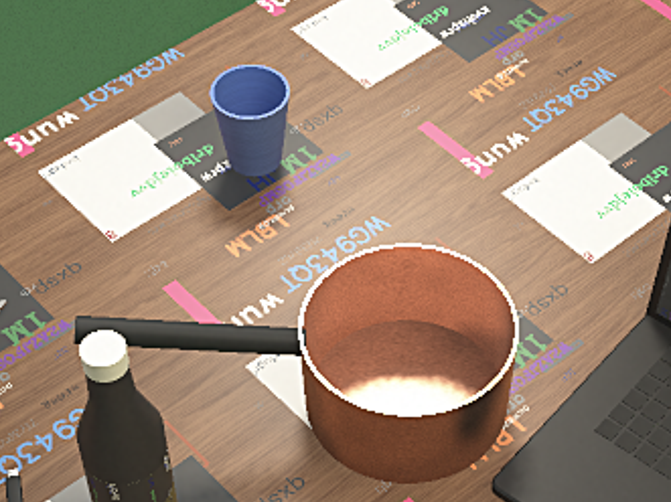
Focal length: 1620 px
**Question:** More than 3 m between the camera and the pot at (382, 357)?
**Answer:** no

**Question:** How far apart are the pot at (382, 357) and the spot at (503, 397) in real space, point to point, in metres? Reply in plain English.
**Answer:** Roughly 0.13 m in a straight line.

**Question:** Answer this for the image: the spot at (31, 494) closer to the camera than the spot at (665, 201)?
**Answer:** yes

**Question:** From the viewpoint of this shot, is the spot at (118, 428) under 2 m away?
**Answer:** yes

